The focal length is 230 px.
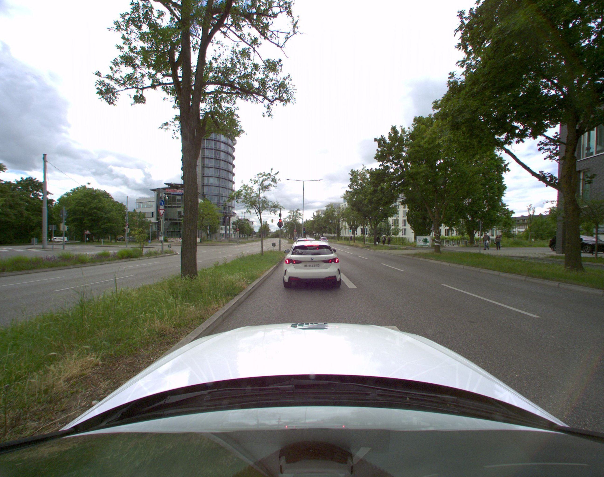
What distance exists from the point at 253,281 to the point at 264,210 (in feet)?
27.0

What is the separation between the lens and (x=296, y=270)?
6594 mm

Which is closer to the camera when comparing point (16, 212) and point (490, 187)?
point (490, 187)

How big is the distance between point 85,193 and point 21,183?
86.9 ft

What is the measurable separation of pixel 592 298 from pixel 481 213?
29305mm

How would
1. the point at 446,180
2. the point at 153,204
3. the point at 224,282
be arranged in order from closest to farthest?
the point at 224,282, the point at 446,180, the point at 153,204

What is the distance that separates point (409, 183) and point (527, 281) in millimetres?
12912

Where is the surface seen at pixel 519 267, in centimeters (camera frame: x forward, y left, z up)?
(893, -842, -120)

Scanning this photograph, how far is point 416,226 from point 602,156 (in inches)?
701

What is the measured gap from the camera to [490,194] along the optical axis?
27.8m

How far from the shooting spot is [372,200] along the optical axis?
19.5 metres

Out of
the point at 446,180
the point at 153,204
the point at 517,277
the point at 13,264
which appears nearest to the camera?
the point at 517,277

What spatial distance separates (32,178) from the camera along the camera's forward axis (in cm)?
5748

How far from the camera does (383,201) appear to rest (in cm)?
2076

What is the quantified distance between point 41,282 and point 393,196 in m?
21.0

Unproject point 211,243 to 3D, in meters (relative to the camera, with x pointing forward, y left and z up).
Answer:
(54.89, 23.16, -1.41)

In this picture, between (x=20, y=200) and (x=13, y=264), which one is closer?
(x=13, y=264)

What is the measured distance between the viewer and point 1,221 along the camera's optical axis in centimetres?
4487

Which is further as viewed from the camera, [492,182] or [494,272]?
[492,182]

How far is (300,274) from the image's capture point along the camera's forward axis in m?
6.54

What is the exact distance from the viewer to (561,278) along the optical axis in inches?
269

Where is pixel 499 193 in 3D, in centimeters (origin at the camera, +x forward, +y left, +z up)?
(2824, -2416, 534)

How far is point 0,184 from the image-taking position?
21768mm
